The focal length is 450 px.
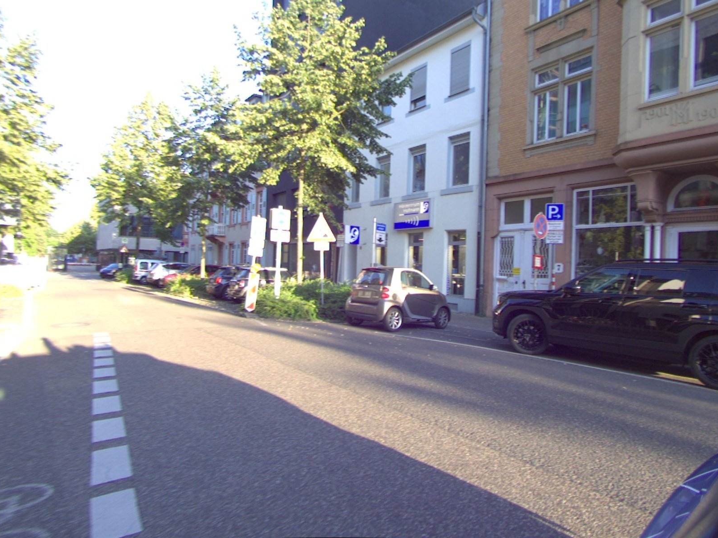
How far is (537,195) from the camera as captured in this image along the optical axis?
563 inches

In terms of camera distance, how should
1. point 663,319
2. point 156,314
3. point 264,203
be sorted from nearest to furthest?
point 663,319 < point 156,314 < point 264,203

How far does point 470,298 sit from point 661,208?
20.8 ft

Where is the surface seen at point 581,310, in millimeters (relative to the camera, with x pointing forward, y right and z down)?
(7707, 3727, 671)

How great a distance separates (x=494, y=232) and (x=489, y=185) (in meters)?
1.57

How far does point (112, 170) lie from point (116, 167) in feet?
2.58

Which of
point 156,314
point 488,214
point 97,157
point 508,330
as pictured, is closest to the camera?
point 508,330

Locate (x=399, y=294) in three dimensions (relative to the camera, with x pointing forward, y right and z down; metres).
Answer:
(10.88, 0.96, 0.61)

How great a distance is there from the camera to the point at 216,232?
34594mm

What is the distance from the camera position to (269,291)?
566 inches

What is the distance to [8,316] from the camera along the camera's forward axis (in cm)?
1070

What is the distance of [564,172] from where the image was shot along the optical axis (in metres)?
13.3

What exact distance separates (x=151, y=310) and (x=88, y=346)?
593 centimetres

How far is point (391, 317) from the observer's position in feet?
35.2

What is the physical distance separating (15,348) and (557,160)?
13871 millimetres

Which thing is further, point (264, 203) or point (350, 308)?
point (264, 203)

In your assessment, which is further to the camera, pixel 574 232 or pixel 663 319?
pixel 574 232

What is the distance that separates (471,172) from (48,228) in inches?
1243

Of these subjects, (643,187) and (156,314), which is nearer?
(643,187)

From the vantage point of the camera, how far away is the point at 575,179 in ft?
42.9

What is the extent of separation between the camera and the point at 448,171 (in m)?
16.9

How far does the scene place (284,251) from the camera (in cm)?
2743

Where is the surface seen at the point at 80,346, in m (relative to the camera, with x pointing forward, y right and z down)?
(7.27, -4.69, 1.25)
